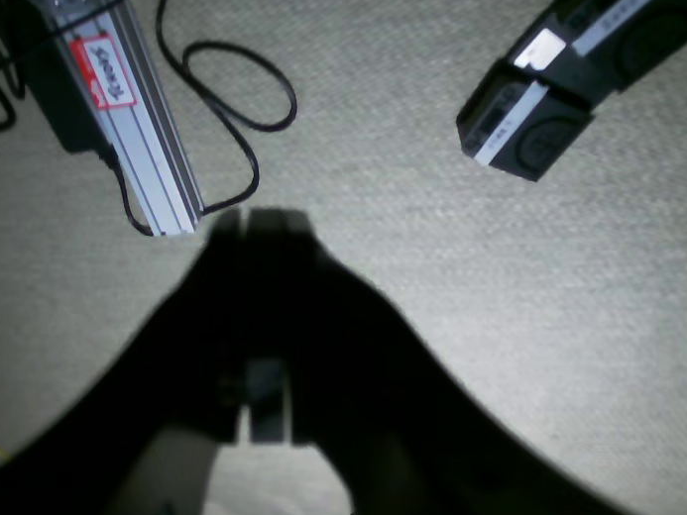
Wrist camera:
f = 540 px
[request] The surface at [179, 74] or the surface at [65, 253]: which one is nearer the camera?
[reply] the surface at [179, 74]
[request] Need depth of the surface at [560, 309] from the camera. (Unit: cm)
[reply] 86.8 cm
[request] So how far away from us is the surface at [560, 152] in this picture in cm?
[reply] 65.8 cm
